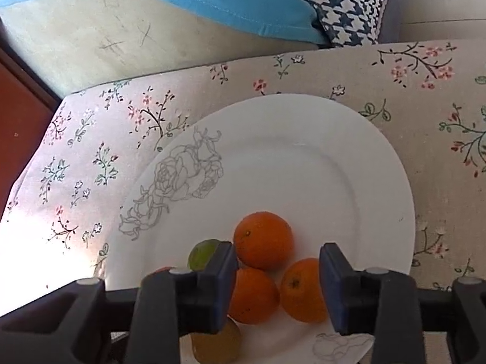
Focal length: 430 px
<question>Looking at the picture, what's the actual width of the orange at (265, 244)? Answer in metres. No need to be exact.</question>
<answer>0.03</answer>
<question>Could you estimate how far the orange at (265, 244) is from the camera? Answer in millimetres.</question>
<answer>218</answer>
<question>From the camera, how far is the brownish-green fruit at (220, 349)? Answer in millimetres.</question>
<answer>200</answer>
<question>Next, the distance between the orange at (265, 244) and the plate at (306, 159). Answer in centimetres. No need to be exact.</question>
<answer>7</answer>
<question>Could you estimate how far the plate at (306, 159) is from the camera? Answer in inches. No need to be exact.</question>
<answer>10</answer>
